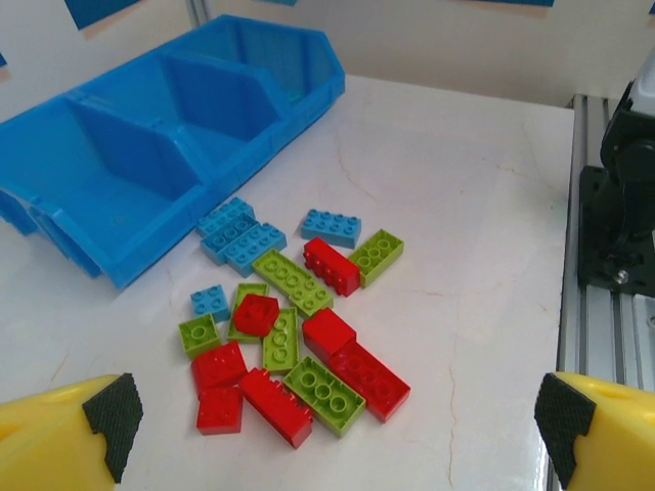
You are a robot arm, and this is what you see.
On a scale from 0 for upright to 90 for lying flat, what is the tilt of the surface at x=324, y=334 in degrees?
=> 89
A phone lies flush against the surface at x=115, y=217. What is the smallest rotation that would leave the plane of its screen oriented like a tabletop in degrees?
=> 1
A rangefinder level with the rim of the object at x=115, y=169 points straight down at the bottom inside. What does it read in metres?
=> 0.109
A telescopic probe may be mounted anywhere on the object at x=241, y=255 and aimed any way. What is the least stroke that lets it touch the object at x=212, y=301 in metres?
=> 0.026
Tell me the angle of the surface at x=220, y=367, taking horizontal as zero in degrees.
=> 2
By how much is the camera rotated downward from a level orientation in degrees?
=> 48
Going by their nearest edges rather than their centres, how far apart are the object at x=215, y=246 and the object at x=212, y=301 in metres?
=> 0.040
